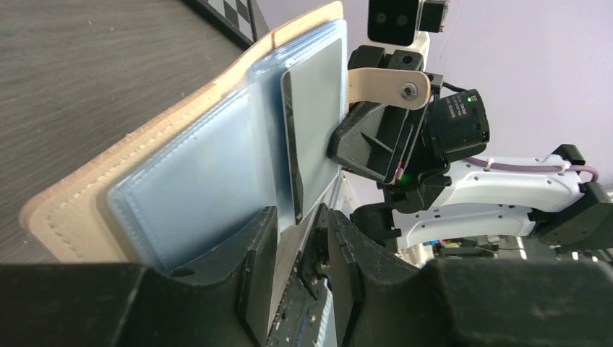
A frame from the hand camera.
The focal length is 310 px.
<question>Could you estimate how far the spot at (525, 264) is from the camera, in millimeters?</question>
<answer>35 mm</answer>
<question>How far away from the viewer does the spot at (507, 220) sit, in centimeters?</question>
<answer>44.2 cm</answer>
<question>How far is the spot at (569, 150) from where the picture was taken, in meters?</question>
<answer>0.404 m</answer>
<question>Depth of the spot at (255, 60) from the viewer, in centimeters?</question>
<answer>11.3 cm</answer>
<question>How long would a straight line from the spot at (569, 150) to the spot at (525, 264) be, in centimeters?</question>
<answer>48.9 cm</answer>
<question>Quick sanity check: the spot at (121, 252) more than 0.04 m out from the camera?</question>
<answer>yes</answer>
